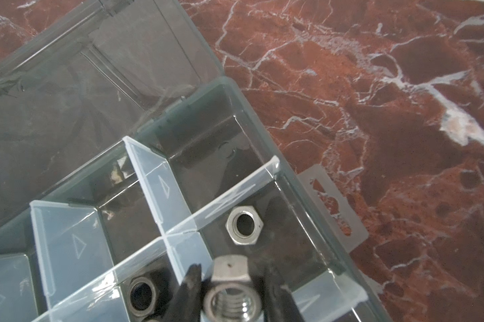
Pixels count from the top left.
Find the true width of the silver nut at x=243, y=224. 2.3 centimetres
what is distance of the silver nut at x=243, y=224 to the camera 16.4 centimetres
